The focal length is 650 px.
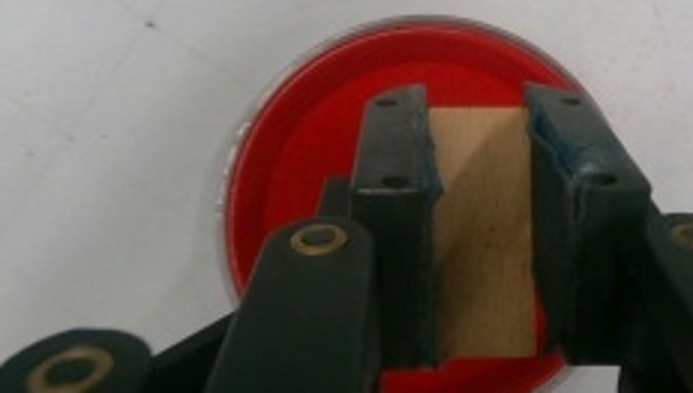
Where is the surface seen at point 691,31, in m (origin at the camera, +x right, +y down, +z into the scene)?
(0.074, -0.036, 0.131)

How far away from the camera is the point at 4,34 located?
0.504 ft

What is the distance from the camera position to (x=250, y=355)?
0.195 feet

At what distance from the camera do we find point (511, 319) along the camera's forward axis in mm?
93

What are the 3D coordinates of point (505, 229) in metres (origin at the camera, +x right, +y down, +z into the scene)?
(0.023, 0.005, 0.093)

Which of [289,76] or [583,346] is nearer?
[583,346]

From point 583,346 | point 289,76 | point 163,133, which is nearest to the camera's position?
point 583,346

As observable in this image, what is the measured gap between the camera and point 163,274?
0.145 meters

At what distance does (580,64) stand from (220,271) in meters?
0.089

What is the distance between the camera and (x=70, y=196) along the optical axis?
149 millimetres

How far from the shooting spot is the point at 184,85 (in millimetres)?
147

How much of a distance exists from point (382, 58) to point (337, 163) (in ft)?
0.073

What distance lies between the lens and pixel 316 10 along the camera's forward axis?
0.143 m

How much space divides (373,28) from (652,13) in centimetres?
6.1

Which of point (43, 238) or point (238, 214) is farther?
point (43, 238)

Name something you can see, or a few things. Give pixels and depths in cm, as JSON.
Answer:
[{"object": "round red dish", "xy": [295, 169], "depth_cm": 12.9}, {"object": "small wooden block", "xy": [478, 235], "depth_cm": 9.4}]

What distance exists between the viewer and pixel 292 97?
12.7 cm
